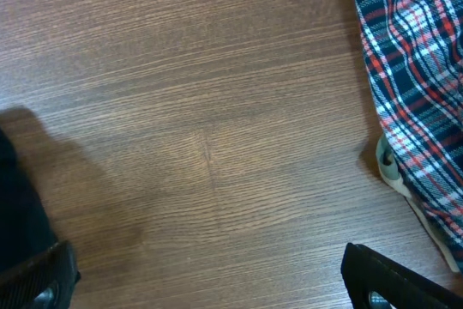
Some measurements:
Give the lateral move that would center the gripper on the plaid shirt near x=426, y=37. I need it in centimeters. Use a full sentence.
Relative to the jaws, the side-to-side position of the plaid shirt near x=426, y=37 is 18.5cm to the right.
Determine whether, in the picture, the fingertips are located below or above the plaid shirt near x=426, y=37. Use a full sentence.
The fingertips appear below the plaid shirt near x=426, y=37 in the picture.
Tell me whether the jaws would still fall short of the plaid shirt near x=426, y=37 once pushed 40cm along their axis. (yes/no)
No.
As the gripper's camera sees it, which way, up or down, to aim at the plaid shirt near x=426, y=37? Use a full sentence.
To face the plaid shirt near x=426, y=37 head-on, the arm should shift in its camera frame up.
